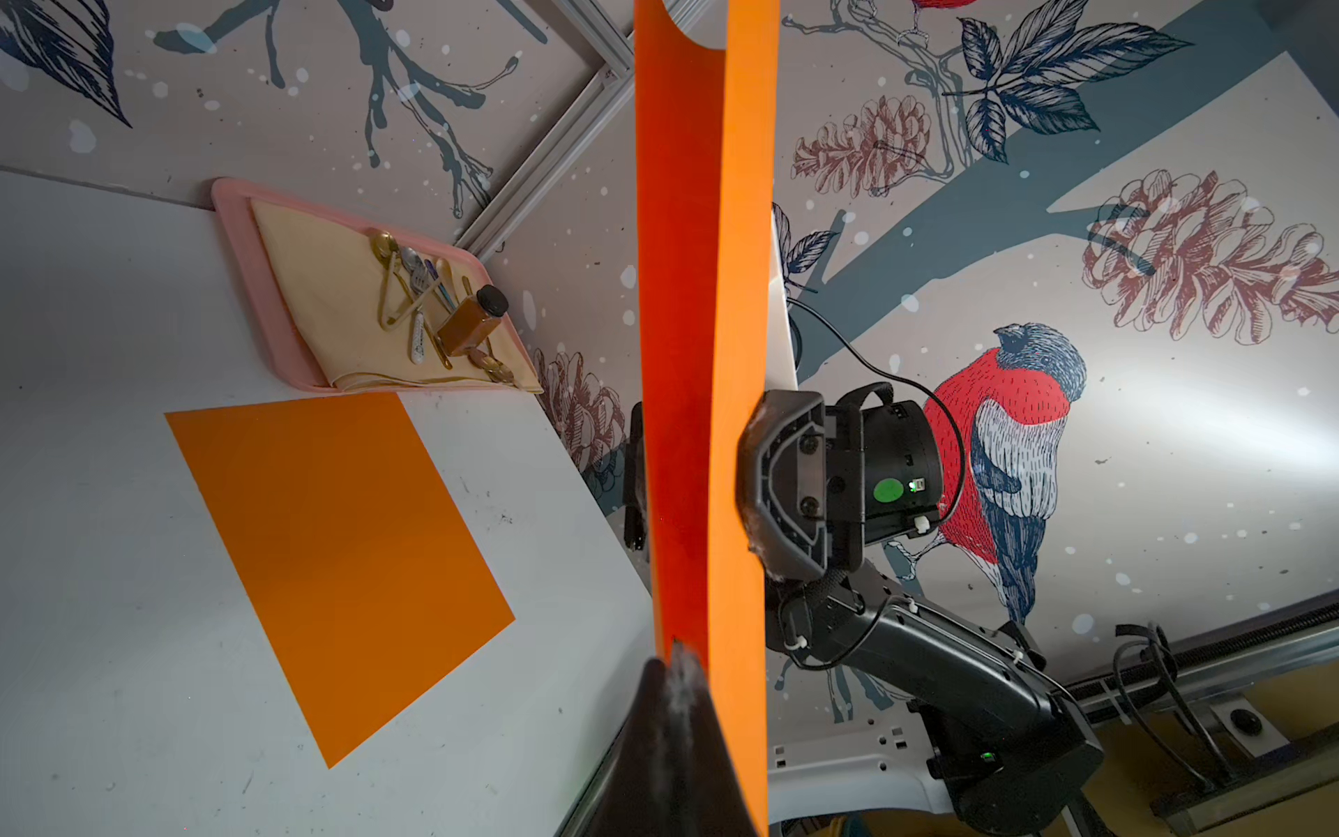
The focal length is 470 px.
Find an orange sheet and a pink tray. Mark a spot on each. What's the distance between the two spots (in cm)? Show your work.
Orange sheet: pixel (369, 585), depth: about 43.5 cm
Pink tray: pixel (234, 193), depth: about 52.5 cm
Difference across the image: about 43.3 cm
Depth difference = 52.5 - 43.5 = 9.0 cm
Straight-line distance = sqrt(difference across the image^2 + depth difference^2) = sqrt(43.3^2 + 9.0^2) = 44.2 cm
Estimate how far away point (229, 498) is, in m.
0.386
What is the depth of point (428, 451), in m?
0.566
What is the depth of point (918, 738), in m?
0.379
